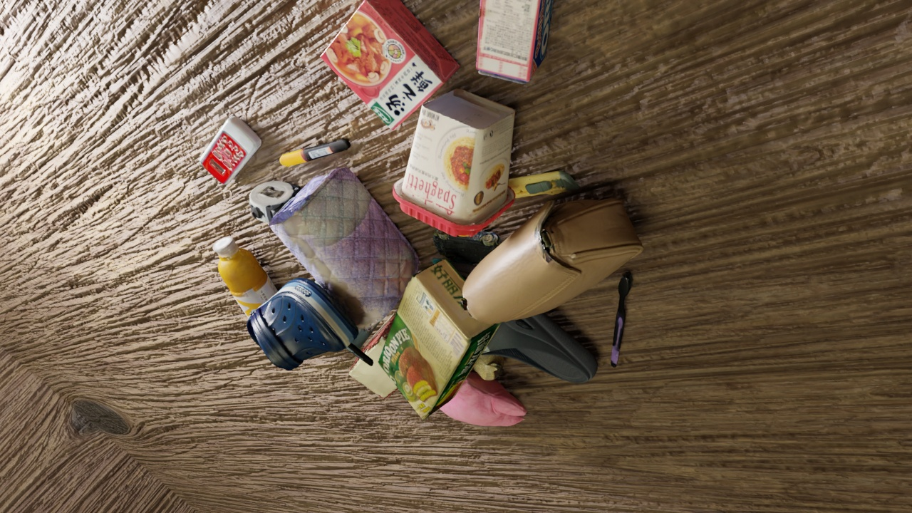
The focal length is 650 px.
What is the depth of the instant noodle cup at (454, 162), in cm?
70.7
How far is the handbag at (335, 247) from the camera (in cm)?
87.6
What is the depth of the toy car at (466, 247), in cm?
84.5
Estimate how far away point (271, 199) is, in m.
0.92
